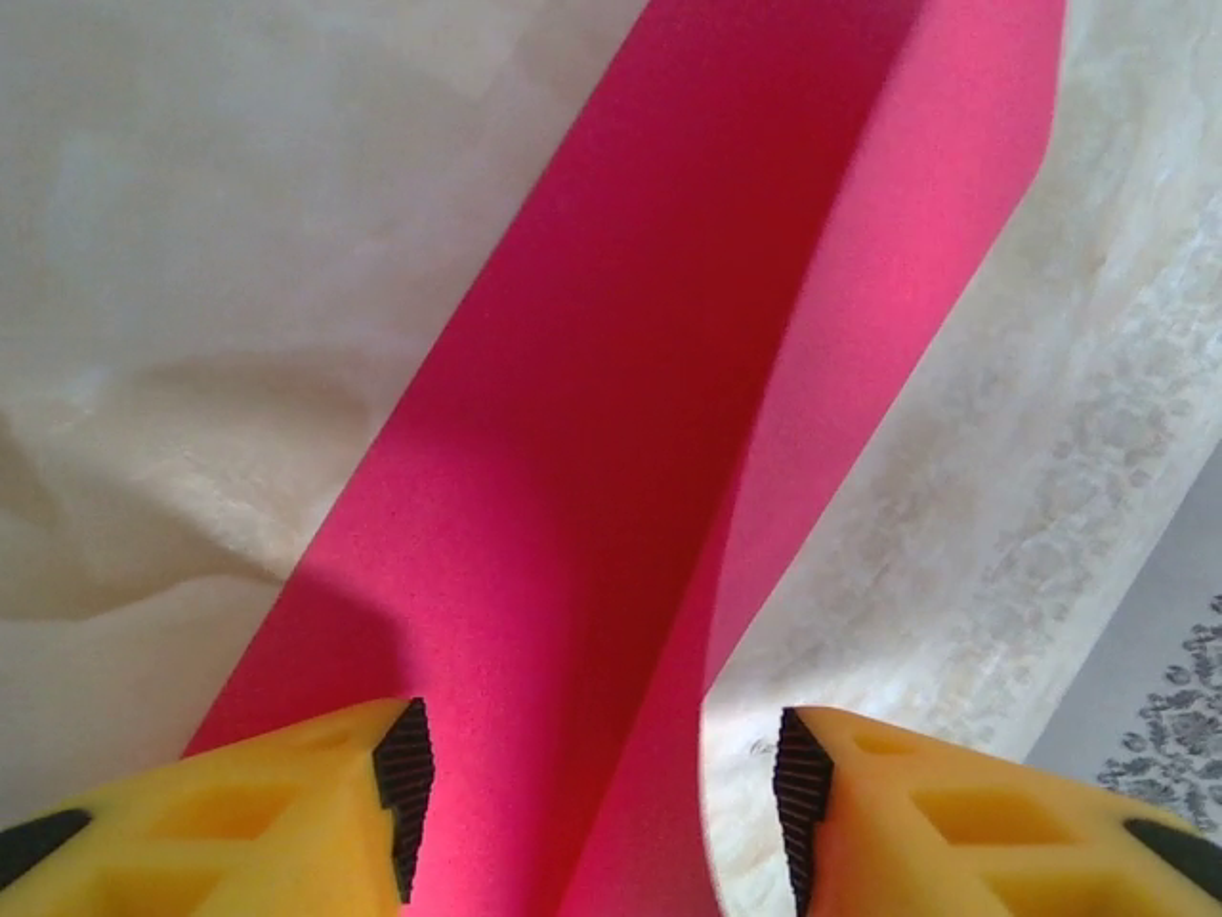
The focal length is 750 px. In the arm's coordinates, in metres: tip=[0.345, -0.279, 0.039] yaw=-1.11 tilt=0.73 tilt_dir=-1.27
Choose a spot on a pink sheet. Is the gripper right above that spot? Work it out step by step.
Pink sheet: pixel (770, 205)
Going straight down, the gripper lands at: (514, 654)
Gap right in the picture ~ 0.045 m
Gap up in the picture ~ 0.055 m
Picture right, in the arm's axes = (cos(yaw), sin(yaw)) = (cos(-1.11), sin(-1.11)) = (0.445, -0.896)
Picture up, in the arm's axes = (-sin(yaw), cos(yaw)) = (0.896, 0.445)
Move = gap right * picture right + gap up * picture up = 0.045 * (0.445, -0.896) + 0.055 * (0.896, 0.445) = (0.069, -0.016) m
Goal = tip + move = (0.345, -0.279) + (0.069, -0.016) = (0.414, -0.295) m
Distance to move = sqrt(0.069**2 + (-0.016)**2) = 0.071 m
Lined up (within 0.02 m)? 0.071 >= 0.02, so no
